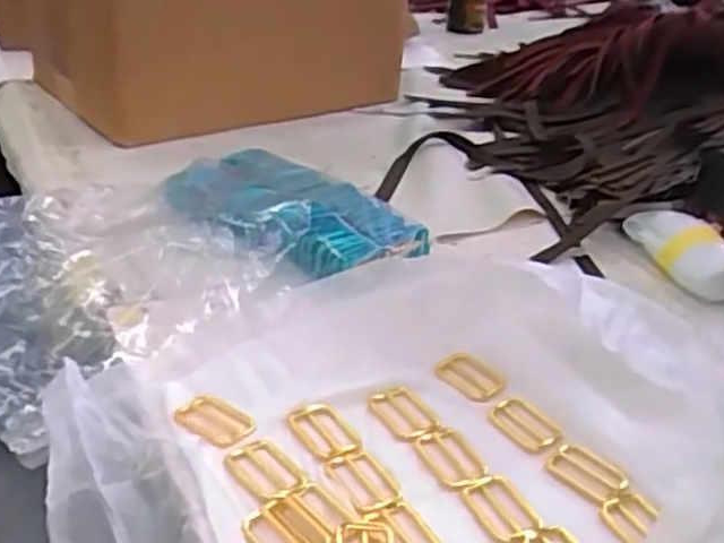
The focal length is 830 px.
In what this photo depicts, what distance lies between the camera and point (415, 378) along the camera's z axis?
0.541 meters

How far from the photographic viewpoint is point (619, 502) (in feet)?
1.497

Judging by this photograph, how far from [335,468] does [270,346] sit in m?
0.104

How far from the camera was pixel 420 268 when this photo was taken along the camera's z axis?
1.831 feet

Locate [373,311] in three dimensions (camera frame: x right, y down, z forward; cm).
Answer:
(0.8, 2.7, 55.9)

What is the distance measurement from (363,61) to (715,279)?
67.8cm

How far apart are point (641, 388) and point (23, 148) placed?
0.690 meters

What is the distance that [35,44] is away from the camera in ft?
3.622

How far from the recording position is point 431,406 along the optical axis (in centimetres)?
52.5

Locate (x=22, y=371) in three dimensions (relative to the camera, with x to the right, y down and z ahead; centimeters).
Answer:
(-22.5, 6.6, 56.0)

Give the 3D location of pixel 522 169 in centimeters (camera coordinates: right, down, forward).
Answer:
(16.9, -10.8, 87.0)

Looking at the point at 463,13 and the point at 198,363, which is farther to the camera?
the point at 463,13

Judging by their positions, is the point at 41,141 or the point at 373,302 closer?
the point at 373,302

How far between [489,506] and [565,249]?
31.1cm

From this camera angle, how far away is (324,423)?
50.2cm

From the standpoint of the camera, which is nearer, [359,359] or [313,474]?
[313,474]

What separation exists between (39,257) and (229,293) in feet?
0.433

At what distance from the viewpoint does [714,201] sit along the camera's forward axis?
71.5 centimetres

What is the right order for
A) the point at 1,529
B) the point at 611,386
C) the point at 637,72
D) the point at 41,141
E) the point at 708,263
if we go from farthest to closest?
the point at 1,529, the point at 637,72, the point at 41,141, the point at 708,263, the point at 611,386

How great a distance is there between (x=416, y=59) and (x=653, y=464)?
86.7 centimetres

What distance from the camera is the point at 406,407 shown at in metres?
0.521

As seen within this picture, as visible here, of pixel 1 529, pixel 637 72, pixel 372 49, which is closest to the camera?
pixel 637 72

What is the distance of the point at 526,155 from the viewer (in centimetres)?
88.4
